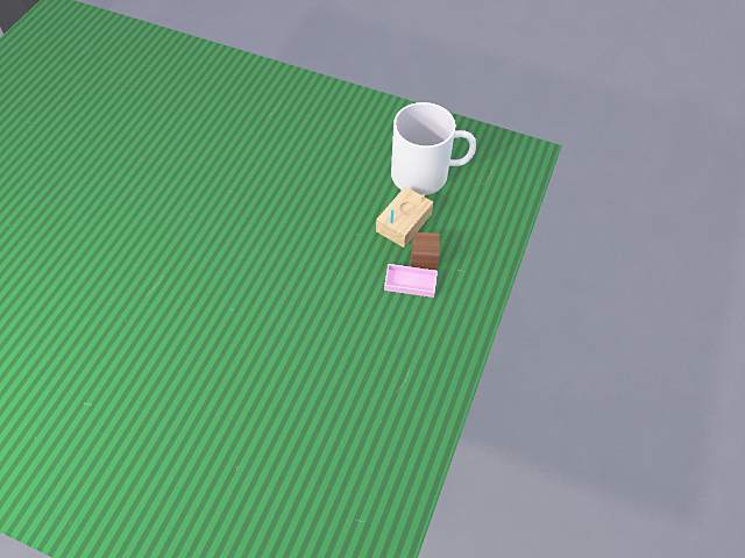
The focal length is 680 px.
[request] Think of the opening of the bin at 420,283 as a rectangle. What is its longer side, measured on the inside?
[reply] 67 millimeters.
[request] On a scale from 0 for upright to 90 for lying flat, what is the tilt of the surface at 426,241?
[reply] 90 deg.
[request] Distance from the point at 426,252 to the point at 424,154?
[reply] 143 millimeters.
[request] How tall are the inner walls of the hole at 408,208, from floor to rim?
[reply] 4 millimeters.
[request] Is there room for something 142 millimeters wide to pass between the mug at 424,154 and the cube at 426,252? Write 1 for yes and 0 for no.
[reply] 0
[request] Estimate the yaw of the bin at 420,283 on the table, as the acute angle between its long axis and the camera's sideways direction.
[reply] 9 deg.
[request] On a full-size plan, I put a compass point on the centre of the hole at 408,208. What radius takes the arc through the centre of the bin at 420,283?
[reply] 109 millimeters.
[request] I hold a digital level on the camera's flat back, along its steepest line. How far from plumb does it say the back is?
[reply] 58 deg.
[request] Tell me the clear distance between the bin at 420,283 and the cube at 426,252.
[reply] 6 millimeters.
